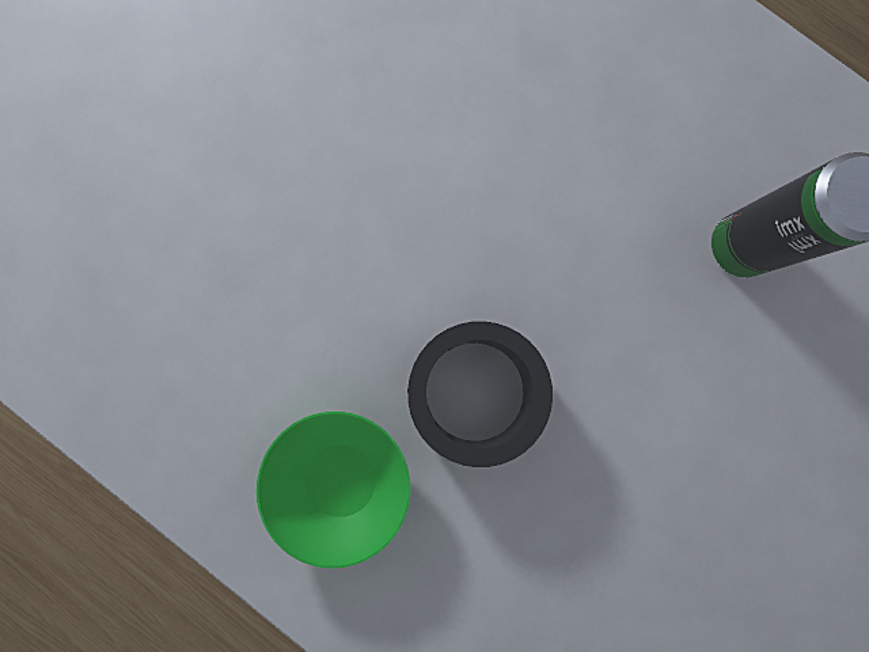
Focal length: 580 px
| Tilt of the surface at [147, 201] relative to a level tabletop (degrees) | 0 |
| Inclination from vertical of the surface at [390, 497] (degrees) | 45 |
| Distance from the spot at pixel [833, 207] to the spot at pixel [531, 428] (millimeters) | 225 |
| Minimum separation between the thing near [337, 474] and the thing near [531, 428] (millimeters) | 18 |
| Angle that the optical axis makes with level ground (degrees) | 85 |
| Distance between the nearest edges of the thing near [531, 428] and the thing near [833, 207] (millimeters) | 167 |
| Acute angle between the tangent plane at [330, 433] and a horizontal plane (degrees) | 42 |
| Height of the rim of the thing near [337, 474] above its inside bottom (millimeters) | 32 |
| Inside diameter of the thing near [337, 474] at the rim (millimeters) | 106 |
